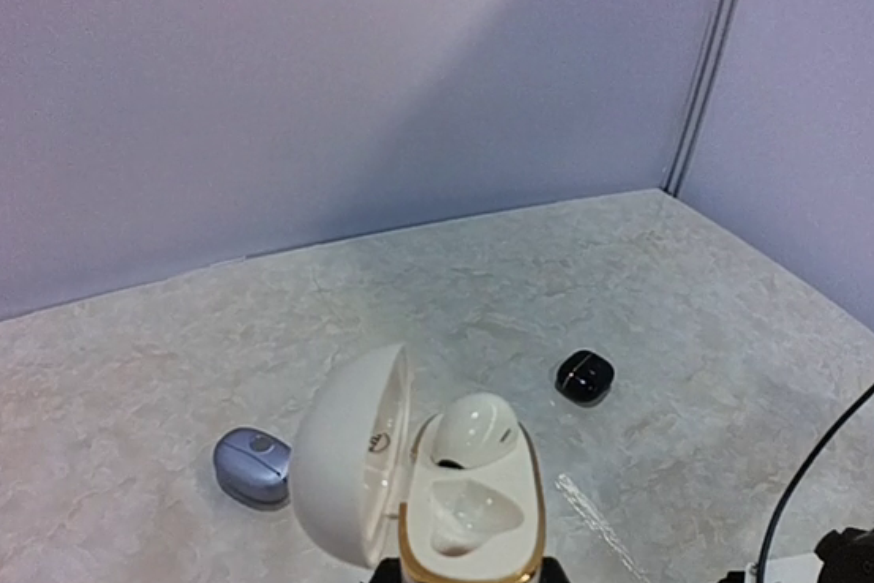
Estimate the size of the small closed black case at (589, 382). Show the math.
Physical size ≈ 4.8 cm
Edges: (566, 359), (604, 397)
Size in pixels = √((604 − 566)² + (397 − 359)²) = 54 px
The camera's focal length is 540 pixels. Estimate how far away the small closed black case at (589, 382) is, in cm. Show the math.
Depth = focal length × physical size ÷ size in pixels = 540 × 4.8 ÷ 54 = 48.0 cm
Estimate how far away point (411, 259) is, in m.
0.613
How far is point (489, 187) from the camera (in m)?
0.739
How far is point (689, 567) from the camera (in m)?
0.336
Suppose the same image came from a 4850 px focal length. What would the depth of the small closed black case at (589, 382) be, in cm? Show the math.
Depth = focal length × physical size ÷ size in pixels = 4850 × 4.8 ÷ 54 = 431.1 cm
